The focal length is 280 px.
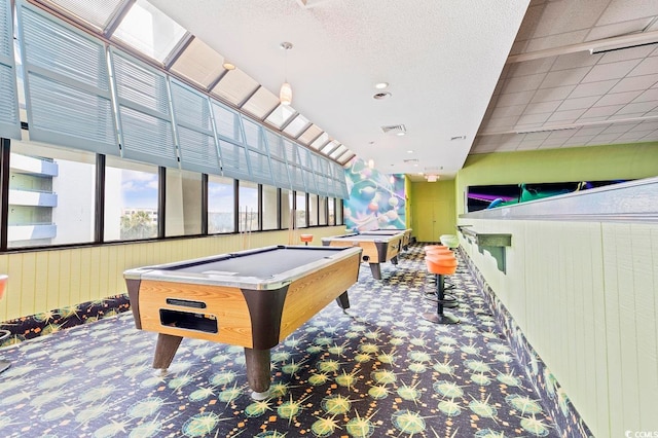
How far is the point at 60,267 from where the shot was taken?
291 centimetres

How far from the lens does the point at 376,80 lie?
3430mm

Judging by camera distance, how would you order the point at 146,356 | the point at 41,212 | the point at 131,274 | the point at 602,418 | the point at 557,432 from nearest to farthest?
1. the point at 602,418
2. the point at 557,432
3. the point at 131,274
4. the point at 146,356
5. the point at 41,212

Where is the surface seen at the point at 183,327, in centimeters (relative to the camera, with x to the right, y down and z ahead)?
(-94, 70, 183)

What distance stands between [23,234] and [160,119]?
6.92 feet

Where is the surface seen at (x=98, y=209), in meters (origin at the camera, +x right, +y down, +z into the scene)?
(-2.77, -0.12, 3.39)

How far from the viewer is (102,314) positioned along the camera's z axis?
3230 mm

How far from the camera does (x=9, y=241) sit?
2670mm

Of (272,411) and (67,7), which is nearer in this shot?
(272,411)

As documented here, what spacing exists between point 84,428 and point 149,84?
4.07 m

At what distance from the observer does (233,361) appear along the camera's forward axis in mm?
2234

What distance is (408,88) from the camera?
366 cm

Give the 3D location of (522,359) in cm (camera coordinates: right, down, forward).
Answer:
(143, 104, 208)

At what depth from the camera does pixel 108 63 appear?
3.46 metres

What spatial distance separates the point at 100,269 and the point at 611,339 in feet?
14.1

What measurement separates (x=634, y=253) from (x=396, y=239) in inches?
184

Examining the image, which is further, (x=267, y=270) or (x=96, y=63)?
(x=96, y=63)

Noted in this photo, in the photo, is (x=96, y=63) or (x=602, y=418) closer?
(x=602, y=418)

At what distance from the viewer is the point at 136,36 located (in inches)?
149

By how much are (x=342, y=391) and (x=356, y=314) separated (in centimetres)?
157

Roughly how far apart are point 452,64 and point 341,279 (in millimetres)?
2607

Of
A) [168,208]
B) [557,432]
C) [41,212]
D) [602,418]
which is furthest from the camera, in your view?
[168,208]

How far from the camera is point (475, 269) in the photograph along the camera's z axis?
16.7 feet
